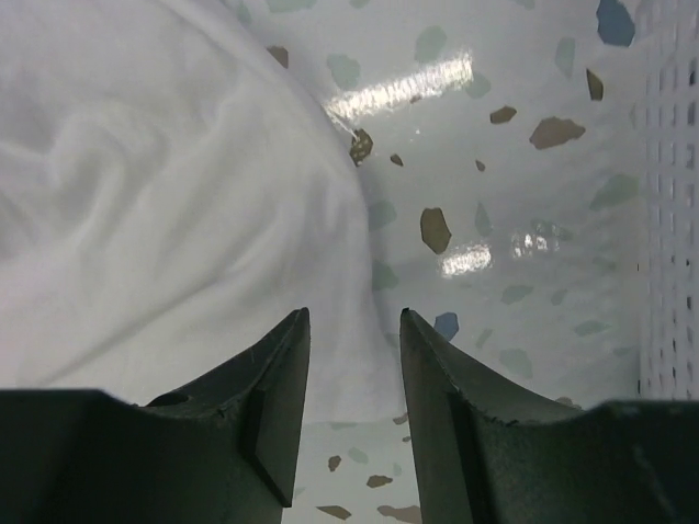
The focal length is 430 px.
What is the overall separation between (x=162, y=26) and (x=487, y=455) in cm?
19.5

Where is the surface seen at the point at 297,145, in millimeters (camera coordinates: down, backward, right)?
(-49, -183, -22)

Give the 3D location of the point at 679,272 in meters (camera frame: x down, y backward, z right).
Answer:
(0.004, -0.176, 0.138)

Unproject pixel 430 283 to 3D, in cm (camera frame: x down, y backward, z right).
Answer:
(1.0, -19.2, 3.6)

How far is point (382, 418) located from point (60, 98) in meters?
0.205

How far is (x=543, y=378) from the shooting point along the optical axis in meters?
0.199

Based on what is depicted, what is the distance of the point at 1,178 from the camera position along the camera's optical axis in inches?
7.78

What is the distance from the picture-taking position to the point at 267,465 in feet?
0.258

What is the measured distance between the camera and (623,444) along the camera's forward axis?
0.031 meters

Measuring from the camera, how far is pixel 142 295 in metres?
0.206

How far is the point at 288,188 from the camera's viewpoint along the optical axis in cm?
18.8

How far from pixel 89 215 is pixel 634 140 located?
237 mm

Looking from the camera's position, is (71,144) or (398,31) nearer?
(398,31)

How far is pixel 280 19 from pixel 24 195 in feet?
0.462

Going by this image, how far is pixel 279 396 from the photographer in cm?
9.1

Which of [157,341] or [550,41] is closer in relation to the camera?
[550,41]

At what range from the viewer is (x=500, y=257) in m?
0.187

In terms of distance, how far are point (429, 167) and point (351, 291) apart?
6.4 centimetres

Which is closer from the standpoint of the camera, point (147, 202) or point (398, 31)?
point (398, 31)

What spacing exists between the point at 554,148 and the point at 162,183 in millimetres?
167

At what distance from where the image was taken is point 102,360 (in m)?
0.217
